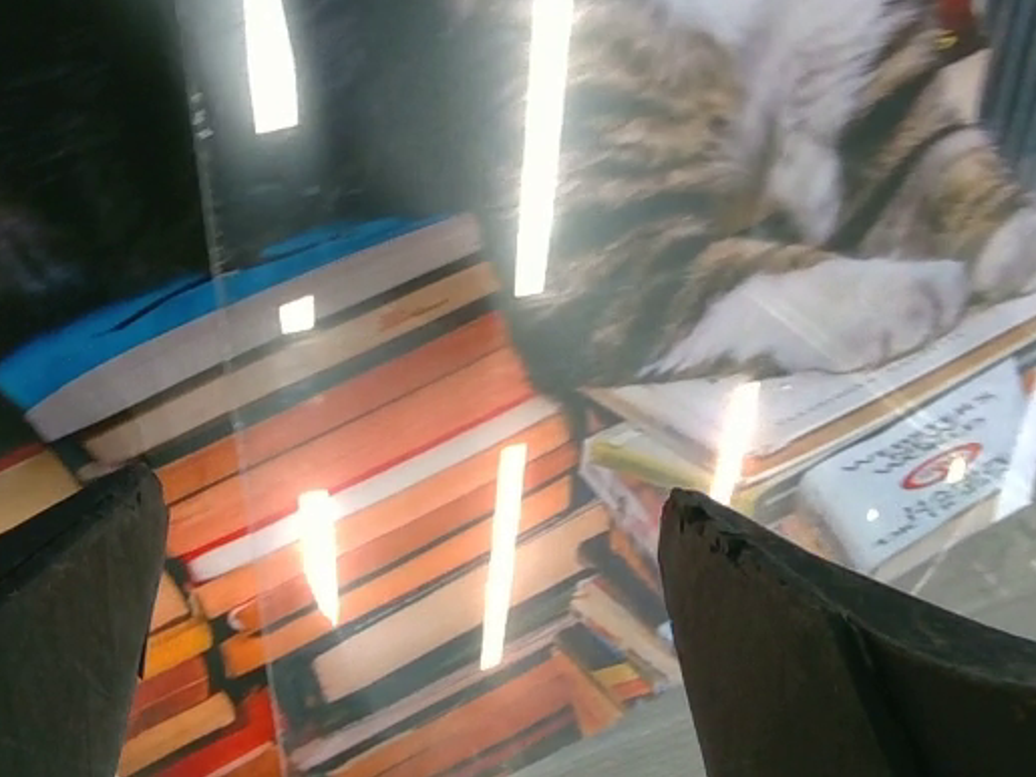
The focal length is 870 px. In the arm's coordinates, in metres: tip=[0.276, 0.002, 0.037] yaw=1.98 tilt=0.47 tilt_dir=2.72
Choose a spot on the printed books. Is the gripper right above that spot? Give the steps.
Printed books: pixel (385, 411)
Where the gripper would land: (371, 424)
Offset right in the image ≈ 0.002 m
Offset up in the image ≈ 0.002 m
Image right, in the arm's axes = (cos(yaw), sin(yaw)) = (cos(1.98), sin(1.98)) = (-0.398, 0.917)
Image up, in the arm's axes = (-sin(yaw), cos(yaw)) = (-0.917, -0.398)
Move = offset right * image right + offset up * image up = 0.002 * (-0.398, 0.917) + 0.002 * (-0.917, -0.398) = (-0.003, 0.001) m
Target = tip + move = (0.276, 0.002) + (-0.003, 0.001) = (0.273, 0.003) m
Length of the move = sqrt((-0.003)^2 + 0.001^2) = 0.003 m
Lined up (within 0.02 m)? 0.003 < 0.02, so yes
